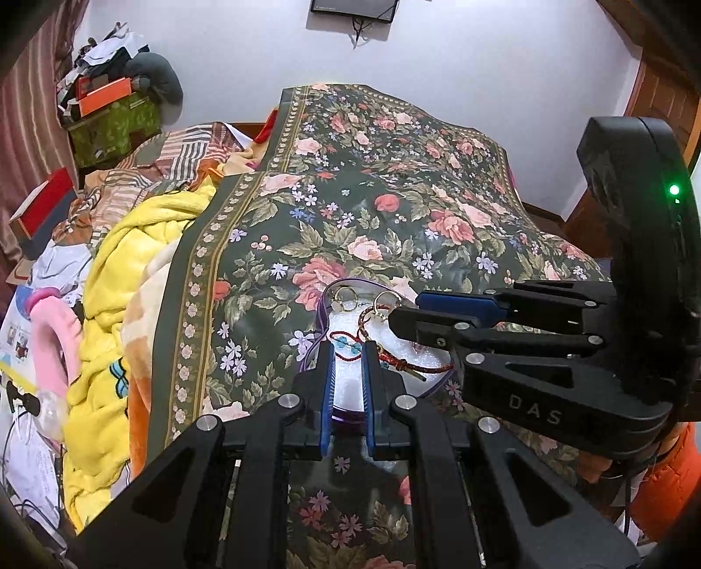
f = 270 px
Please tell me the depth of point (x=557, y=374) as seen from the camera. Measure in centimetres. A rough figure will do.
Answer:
approximately 7 cm
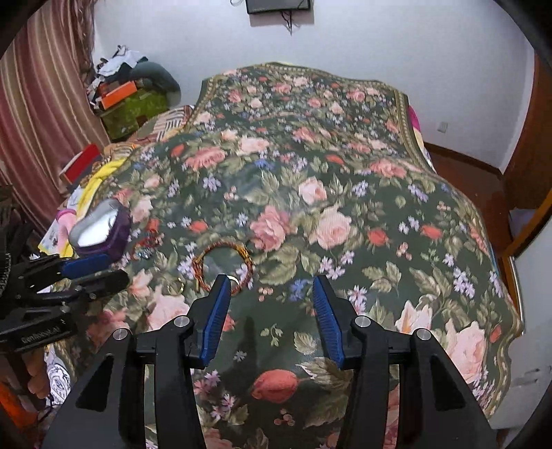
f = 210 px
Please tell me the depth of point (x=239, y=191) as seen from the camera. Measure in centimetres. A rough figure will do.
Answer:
approximately 26 cm
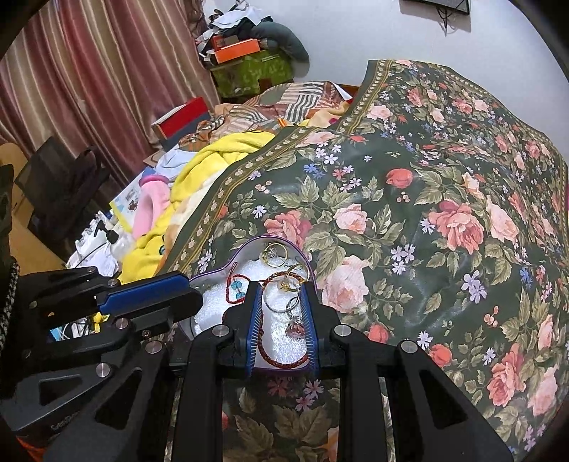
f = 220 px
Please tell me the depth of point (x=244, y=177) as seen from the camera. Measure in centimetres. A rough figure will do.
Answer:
approximately 26 cm
